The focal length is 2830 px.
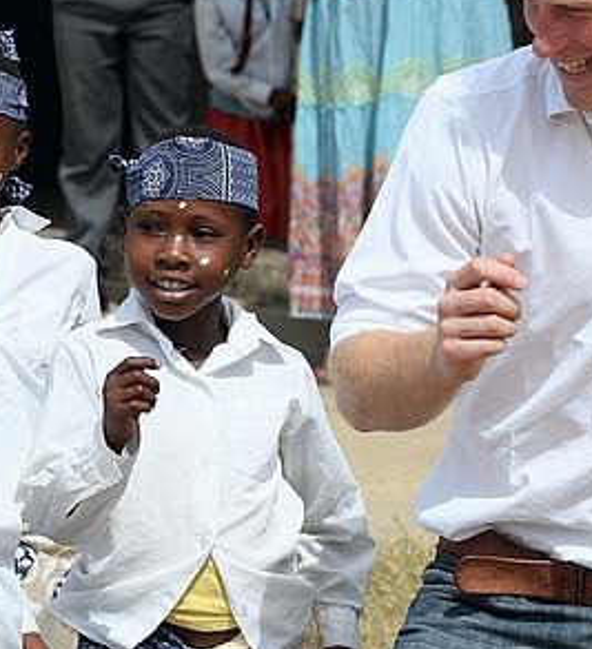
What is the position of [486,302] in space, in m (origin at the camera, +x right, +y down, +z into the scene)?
(0.26, -0.03, 3.92)

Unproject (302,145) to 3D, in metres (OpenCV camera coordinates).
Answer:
(0.02, -0.54, 8.49)

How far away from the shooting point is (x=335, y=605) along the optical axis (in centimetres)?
459

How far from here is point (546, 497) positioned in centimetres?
434

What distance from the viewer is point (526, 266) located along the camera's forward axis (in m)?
4.34

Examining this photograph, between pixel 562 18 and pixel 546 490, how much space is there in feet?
2.36

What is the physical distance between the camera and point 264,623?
4.50 m

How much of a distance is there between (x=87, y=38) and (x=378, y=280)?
5582 millimetres

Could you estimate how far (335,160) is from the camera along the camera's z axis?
27.7 ft

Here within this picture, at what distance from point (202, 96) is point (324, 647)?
7.29 m

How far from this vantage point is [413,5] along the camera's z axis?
8240mm

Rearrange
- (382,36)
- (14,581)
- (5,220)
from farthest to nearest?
(382,36), (5,220), (14,581)

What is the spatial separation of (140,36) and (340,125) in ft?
5.24

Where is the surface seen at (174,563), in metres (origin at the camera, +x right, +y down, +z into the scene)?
(-0.19, 0.38, 4.47)

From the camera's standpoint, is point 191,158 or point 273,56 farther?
point 273,56

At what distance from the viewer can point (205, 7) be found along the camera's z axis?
9.69 m

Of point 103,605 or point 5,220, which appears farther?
point 5,220

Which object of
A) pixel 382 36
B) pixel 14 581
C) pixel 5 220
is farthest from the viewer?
pixel 382 36

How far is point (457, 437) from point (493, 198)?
0.39 meters

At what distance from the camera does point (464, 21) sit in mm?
8262

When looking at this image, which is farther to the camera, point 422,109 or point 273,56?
point 273,56

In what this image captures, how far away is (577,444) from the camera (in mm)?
4341

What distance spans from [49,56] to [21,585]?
8.86 metres
